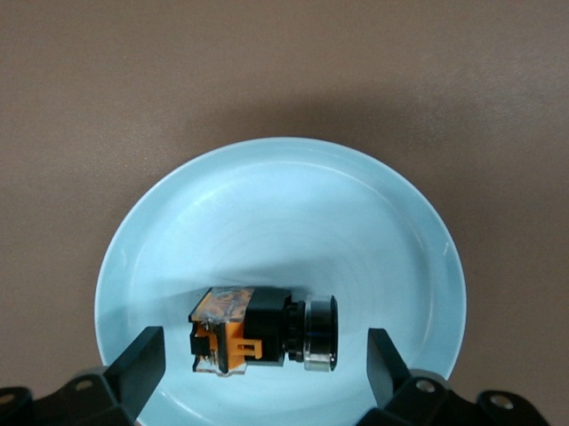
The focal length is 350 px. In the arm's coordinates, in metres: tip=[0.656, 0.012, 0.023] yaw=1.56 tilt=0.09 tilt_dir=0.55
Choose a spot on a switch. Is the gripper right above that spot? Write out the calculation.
Switch: pixel (262, 328)
Spot straight below the gripper: (265, 346)
Gap right in the image ~ 0.000 m
Gap up in the image ~ 0.015 m
Image right, in the arm's axes = (cos(yaw), sin(yaw)) = (cos(1.56), sin(1.56)) = (0.011, 1.000)
Image up, in the arm's axes = (-sin(yaw), cos(yaw)) = (-1.000, 0.011)
Move = gap right * image right + gap up * image up = 0.000 * (0.011, 1.000) + 0.015 * (-1.000, 0.011) = (-0.015, 0.000) m
Target = tip + move = (0.656, 0.012) + (-0.015, 0.000) = (0.641, 0.012) m
Length of the move = sqrt((-0.015)**2 + 0.000**2) = 0.015 m
Lined up (within 0.02 m)? 0.015 < 0.02, so yes
